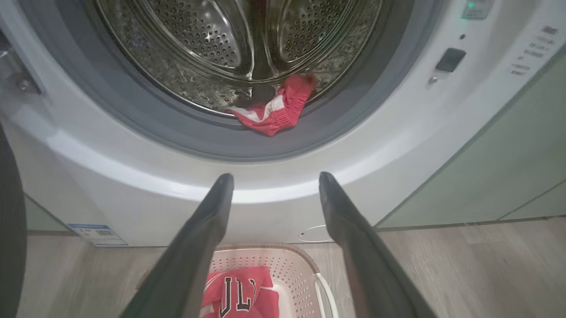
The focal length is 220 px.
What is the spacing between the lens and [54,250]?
478 mm

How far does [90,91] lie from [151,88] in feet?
0.252

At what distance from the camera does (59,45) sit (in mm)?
175

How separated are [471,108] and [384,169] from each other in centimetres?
12.6

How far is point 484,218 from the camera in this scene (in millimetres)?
609

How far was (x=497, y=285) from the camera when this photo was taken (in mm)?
600

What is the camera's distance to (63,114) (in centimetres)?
22.5

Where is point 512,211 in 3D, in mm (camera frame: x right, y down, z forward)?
(672, 130, 607)

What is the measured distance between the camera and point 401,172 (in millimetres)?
337

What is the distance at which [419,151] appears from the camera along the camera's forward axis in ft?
0.991

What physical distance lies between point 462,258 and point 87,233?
97.4 centimetres

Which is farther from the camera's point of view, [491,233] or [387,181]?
[491,233]

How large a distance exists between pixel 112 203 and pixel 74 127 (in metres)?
0.142

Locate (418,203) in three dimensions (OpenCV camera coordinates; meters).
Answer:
(0.293, 0.078, 0.467)

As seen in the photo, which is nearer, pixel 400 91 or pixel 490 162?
pixel 400 91

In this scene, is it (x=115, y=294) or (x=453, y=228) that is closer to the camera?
(x=115, y=294)

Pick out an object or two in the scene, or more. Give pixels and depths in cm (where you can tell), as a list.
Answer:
- blue label (97, 234): 41.6 cm
- drum (212, 40)
- grey gasket (176, 137): 27.2 cm

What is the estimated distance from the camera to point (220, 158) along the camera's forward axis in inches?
11.99
